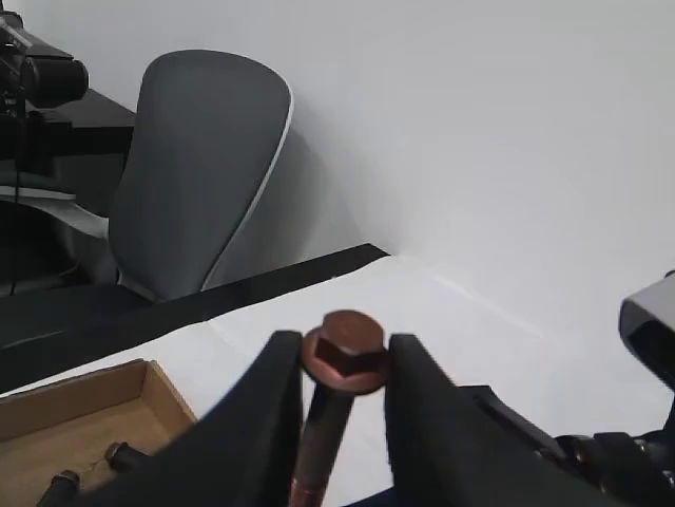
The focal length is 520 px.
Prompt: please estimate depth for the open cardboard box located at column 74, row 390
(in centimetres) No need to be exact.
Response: Roughly 44 centimetres.

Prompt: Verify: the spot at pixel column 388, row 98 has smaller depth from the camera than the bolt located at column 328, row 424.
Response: No

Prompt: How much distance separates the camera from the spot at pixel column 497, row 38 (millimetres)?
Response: That's 730 millimetres.

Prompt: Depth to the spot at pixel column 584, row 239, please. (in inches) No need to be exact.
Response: Maybe 27 inches.

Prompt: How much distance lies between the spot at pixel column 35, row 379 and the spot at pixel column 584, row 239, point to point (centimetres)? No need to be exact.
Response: About 66 centimetres, straight-line.

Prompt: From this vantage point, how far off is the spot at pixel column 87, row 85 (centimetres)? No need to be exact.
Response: I'd say 95 centimetres.

